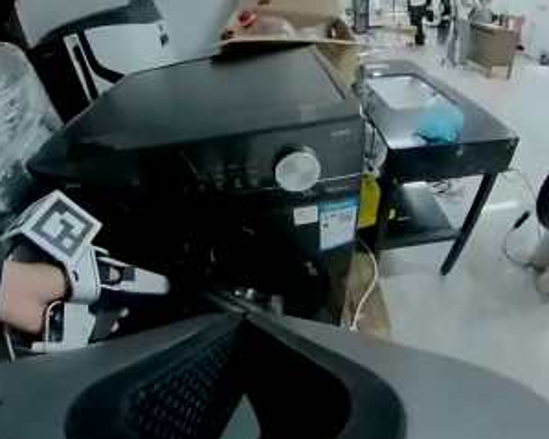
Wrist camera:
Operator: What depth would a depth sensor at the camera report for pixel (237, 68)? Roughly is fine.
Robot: 588mm.
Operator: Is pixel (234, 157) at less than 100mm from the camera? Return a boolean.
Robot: False
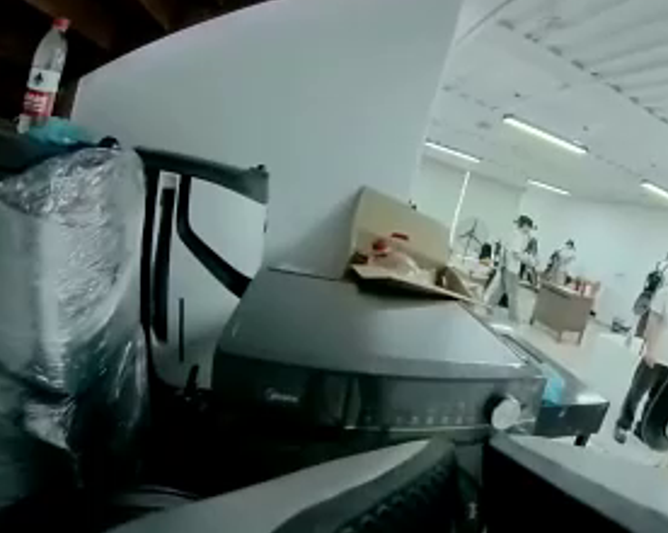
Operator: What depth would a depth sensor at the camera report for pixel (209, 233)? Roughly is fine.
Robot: 1325mm.
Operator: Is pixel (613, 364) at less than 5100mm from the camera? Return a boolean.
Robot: True
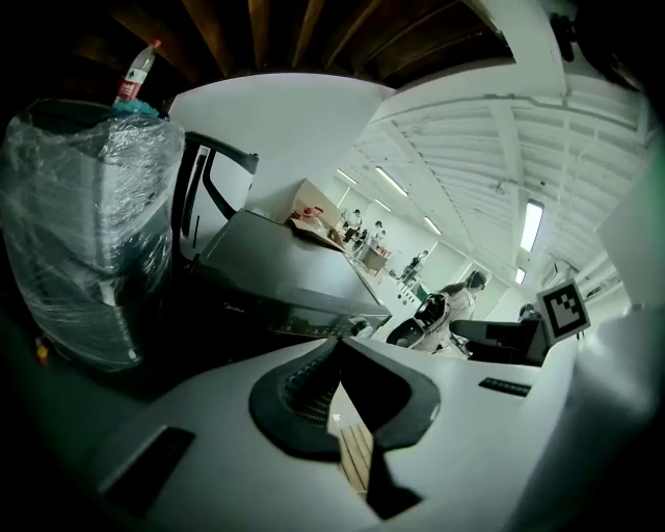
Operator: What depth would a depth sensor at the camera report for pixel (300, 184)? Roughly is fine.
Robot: 1446mm.
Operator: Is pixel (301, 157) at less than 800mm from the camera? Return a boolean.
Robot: False
